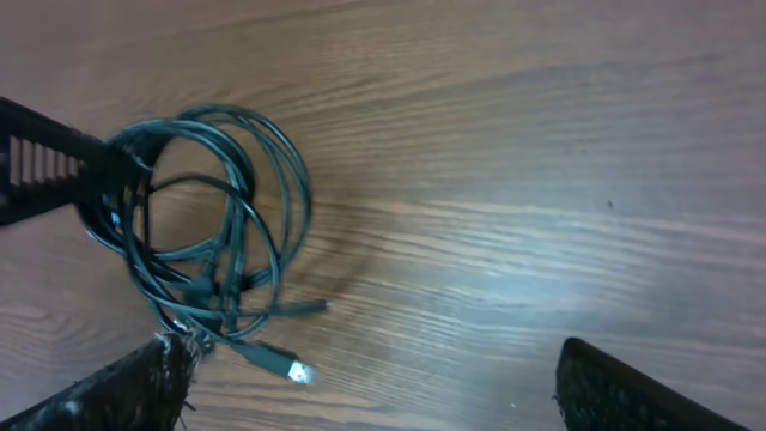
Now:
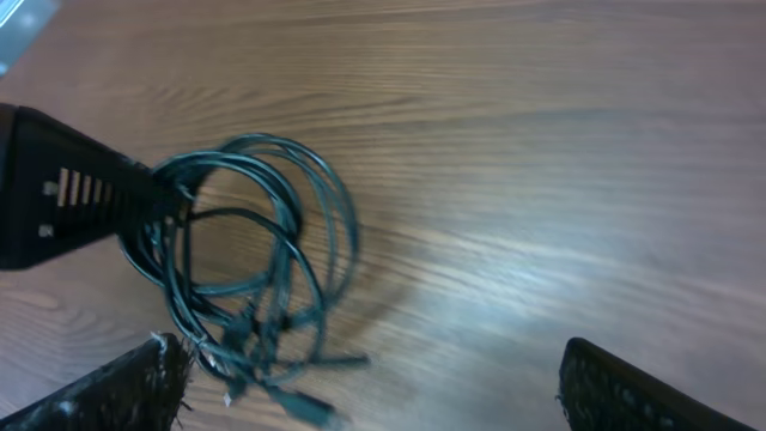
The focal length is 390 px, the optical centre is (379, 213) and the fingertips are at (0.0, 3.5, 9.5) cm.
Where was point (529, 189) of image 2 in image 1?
[488, 152]
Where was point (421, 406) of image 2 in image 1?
[398, 374]
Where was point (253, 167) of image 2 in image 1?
[202, 131]
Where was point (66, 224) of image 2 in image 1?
[20, 194]
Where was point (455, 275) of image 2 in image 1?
[421, 242]
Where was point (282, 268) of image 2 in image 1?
[237, 228]
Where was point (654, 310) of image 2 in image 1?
[618, 255]
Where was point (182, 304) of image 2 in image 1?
[144, 271]
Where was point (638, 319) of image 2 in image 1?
[604, 265]
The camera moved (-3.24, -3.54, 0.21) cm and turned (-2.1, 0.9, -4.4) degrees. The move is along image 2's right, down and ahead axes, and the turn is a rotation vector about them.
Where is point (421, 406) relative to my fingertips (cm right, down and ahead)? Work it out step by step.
In image 1: (398, 374)
Lens distortion: small
Corrected for the turn = (398, 374) rotated by (2.1, -0.9, 4.4) degrees = (380, 358)
Disparity in y = 358 − 406 = -48 px
Pixels from centre = 358 − 213 = 145 px
Depth = (focal length × move down − pixels from centre × move ahead) ÷ disparity = (390 × (-3.54) − 145 × 0.21) ÷ (-48) = (-1380.6 − 30.45) ÷ (-48) = -1411.05 ÷ (-48) = 29.4 cm
Right of the camera ≈ 3.2 cm
Down from the camera ≈ 14.7 cm
Offset = (right, down, depth) − fingertips = (3.2, 14.7, 29.4) − (0.0, 3.5, 9.5) = (3.2, 11.2, 19.9) cm
Would closing now pinch that exact spot? no
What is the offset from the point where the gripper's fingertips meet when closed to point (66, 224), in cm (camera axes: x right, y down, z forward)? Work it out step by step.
In image 1: (20, 194)
Lens distortion: small
Corrected for the turn = (20, 194) rotated by (2.1, -0.9, 4.4) degrees = (10, 151)
Disparity in y = 151 − 224 = -73 px
Pixels from centre = 151 − 213 = -62 px
Depth = (focal length × move down − pixels from centre × move ahead) ÷ disparity = (390 × (-3.54) − (-62) × 0.21) ÷ (-73) = (-1380.6 − (-13.02)) ÷ (-73) = -1367.58 ÷ (-73) = 18.7 cm
Right of the camera ≈ -15.2 cm
Down from the camera ≈ 0.5 cm
Offset = (right, down, depth) − fingertips = (-15.2, 0.5, 18.7) − (0.0, 3.5, 9.5) = (-15.2, -3.0, 9.2) cm
Would closing now pinch that exact spot? no
